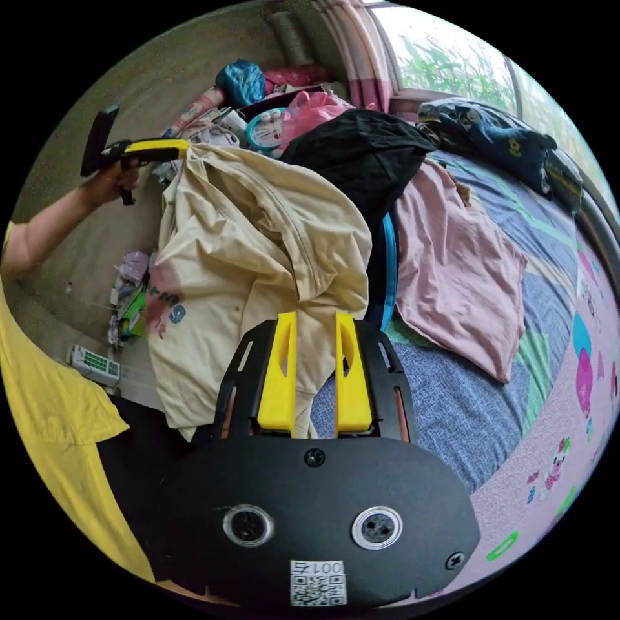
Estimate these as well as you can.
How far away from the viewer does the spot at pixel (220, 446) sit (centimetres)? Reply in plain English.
4.5 centimeters from the camera.
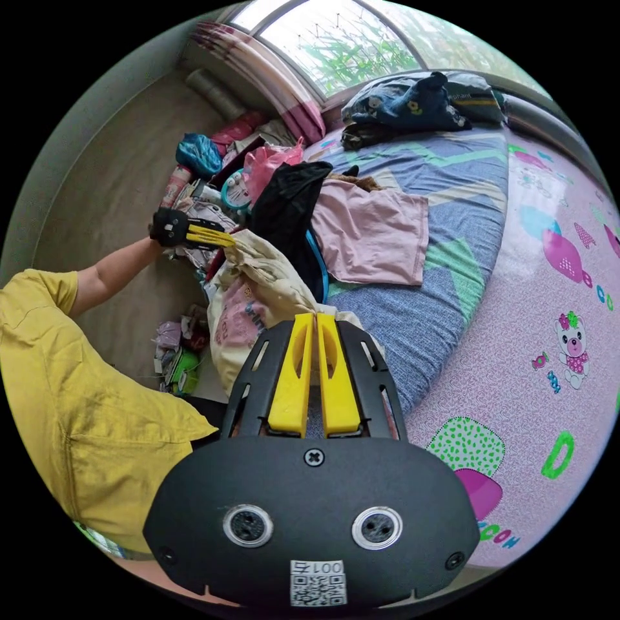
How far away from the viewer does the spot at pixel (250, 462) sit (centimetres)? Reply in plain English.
4.2 centimeters from the camera.
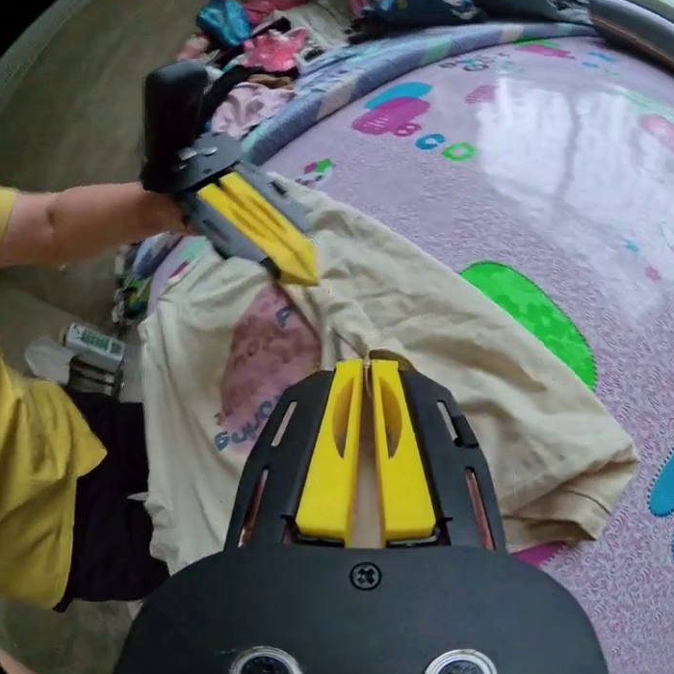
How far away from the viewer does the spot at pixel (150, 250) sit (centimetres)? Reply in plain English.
70.0 centimeters from the camera.
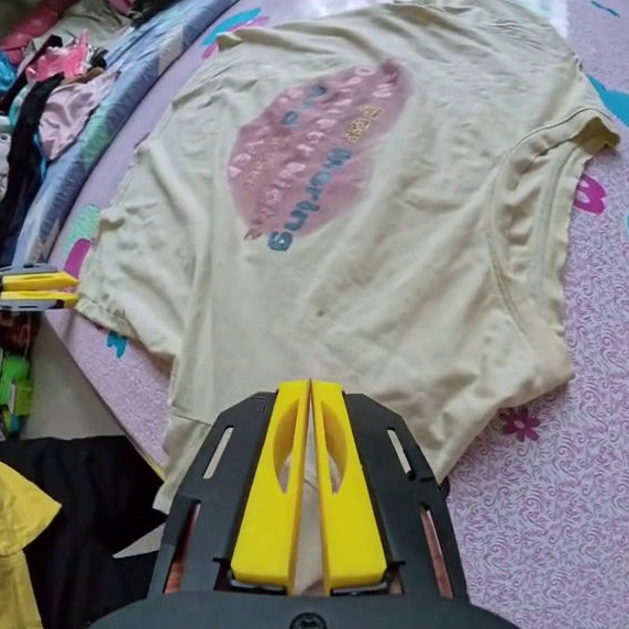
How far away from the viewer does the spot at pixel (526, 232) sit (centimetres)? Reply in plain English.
22.4 centimeters from the camera.
